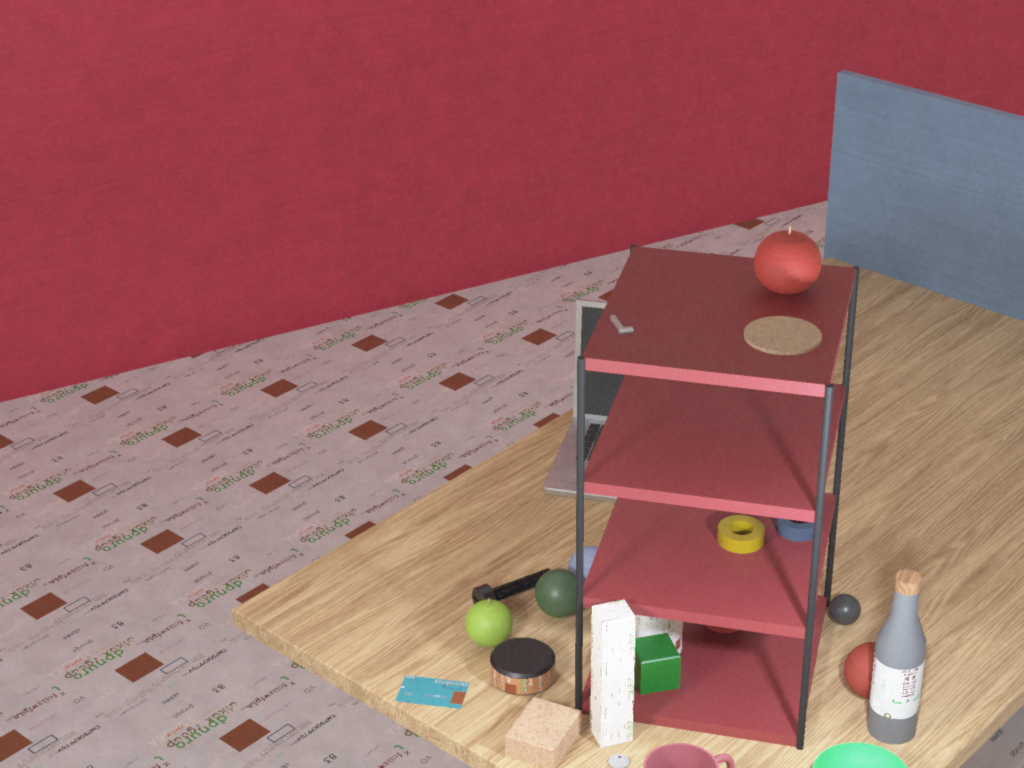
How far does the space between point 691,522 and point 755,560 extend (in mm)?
113

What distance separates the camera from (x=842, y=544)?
270.6 cm

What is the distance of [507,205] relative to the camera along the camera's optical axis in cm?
509.2

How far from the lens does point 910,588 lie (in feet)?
7.307

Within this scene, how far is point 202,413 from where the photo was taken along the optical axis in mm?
4571

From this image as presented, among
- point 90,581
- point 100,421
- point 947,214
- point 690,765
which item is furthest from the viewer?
point 100,421

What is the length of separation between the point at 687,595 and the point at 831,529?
311 mm

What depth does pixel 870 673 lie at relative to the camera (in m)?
2.361

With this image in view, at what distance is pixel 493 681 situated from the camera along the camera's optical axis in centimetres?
242.7

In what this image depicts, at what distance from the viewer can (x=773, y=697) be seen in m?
2.382

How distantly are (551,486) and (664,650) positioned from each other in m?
0.498

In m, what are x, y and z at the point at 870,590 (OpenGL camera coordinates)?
(0.496, -0.286, -2.607)

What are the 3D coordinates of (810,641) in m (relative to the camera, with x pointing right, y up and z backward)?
(0.354, -0.305, -2.236)

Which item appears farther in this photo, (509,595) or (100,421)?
(100,421)

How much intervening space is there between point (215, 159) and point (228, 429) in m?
0.671

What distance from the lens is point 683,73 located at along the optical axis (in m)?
5.181

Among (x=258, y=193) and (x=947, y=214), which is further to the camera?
(x=258, y=193)
